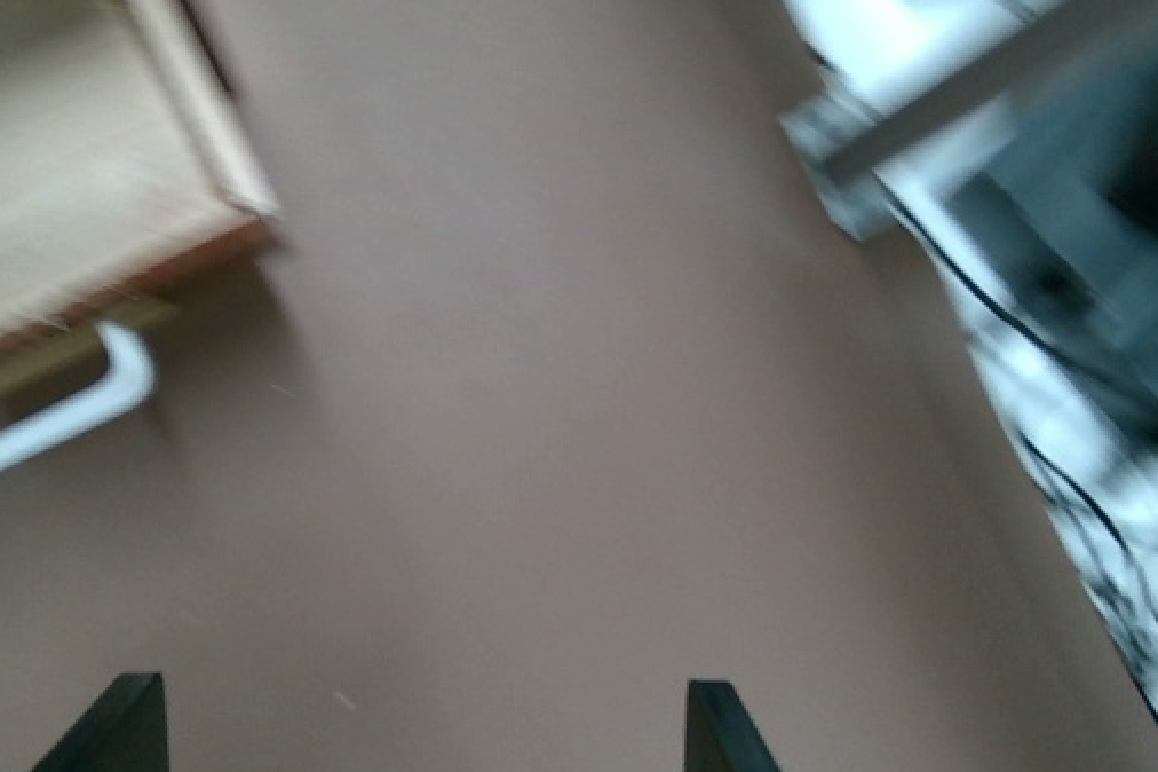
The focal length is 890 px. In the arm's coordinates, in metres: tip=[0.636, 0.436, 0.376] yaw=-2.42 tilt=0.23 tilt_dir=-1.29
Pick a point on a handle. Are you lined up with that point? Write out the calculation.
Handle: pixel (129, 381)
Going straight down, the gripper lands at: (408, 537)
Error right in the picture: about -0.158 m
Error up in the picture: about 0.093 m
Picture right, in the arm's axes = (cos(yaw), sin(yaw)) = (cos(-2.42), sin(-2.42)) = (-0.751, -0.661)
Picture up, in the arm's axes = (-sin(yaw), cos(yaw)) = (0.661, -0.751)
Move = error right * picture right + error up * picture up = -0.158 * (-0.751, -0.661) + 0.093 * (0.661, -0.751) = (0.180, 0.035) m
Goal = tip + move = (0.636, 0.436) + (0.180, 0.035) = (0.816, 0.471) m
Length of the move = sqrt(0.180^2 + 0.035^2) = 0.183 m
Lined up (within 0.02 m)? 0.183 >= 0.02, so no
